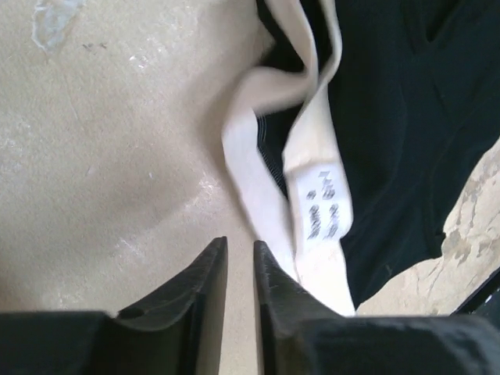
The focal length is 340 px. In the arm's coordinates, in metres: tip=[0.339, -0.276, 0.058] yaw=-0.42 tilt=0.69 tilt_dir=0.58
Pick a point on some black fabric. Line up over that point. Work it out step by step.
Black fabric: at (428, 69)
Spot straight below the gripper: (209, 210)
Gap right in the image ≈ 0.153 m
Gap up in the image ≈ 0.080 m
Image right, in the arm's axes = (cos(yaw), sin(yaw)) = (cos(-0.42), sin(-0.42)) = (0.913, -0.408)
Image up, in the arm's axes = (-sin(yaw), cos(yaw)) = (0.408, 0.913)
Move = gap right × image right + gap up × image up = 0.153 × (0.913, -0.408) + 0.080 × (0.408, 0.913) = (0.172, 0.011) m
Target = tip + move = (0.339, -0.276) + (0.172, 0.011) = (0.511, -0.265) m
Distance to move = √(0.172² + 0.011²) = 0.172 m
Lined up before moving (within 0.02 m)? 0.172 ≥ 0.02, so no
